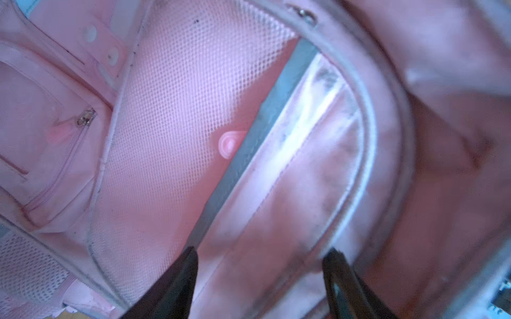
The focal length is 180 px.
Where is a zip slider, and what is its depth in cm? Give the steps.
Location: (84, 121)
Opposite edges: (78, 125), (94, 110)
Apparent span = √((94 − 78)² + (125 − 110)²) = 22 px
Real span ≈ 2.0 cm
Depth = focal length × real span ÷ apparent span = 180 × 2.0 ÷ 22 = 16.4 cm
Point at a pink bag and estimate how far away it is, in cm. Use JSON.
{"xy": [291, 136], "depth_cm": 8.1}
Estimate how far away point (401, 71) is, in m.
0.072
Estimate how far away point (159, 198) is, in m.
0.124
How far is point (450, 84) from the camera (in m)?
0.062
